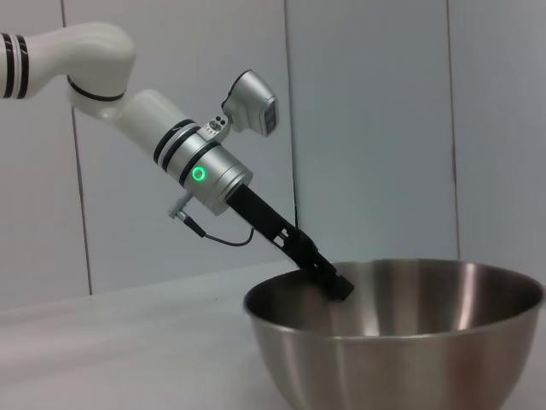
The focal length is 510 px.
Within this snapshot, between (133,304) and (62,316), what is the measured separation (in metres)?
0.103

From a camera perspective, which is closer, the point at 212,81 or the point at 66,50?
the point at 66,50

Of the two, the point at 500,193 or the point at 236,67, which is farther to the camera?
the point at 236,67

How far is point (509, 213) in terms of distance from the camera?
645 mm

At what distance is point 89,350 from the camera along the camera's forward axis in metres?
0.636

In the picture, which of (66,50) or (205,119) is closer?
(66,50)

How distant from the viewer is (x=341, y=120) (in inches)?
35.72

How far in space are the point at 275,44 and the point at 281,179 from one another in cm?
26.4

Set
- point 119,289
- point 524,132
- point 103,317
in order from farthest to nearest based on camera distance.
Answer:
point 119,289 > point 103,317 > point 524,132

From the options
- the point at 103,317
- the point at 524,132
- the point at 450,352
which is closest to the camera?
the point at 450,352

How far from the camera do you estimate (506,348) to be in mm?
313

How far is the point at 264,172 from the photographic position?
1022 mm

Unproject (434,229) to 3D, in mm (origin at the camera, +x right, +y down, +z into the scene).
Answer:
(226, 34, 752)

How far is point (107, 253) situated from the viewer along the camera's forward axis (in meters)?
0.890

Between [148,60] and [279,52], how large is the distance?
0.263 meters

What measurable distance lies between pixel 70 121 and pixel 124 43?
1.233ft

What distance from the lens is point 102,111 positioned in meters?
0.552

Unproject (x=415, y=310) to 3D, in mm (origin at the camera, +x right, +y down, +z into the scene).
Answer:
(129, 98, 490)

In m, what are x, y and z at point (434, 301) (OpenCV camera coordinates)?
(0.144, 0.088, 0.480)

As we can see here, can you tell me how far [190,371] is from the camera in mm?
551

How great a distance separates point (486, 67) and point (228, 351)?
1.538 feet

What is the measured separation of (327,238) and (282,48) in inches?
15.18

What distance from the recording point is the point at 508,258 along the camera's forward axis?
0.656 m
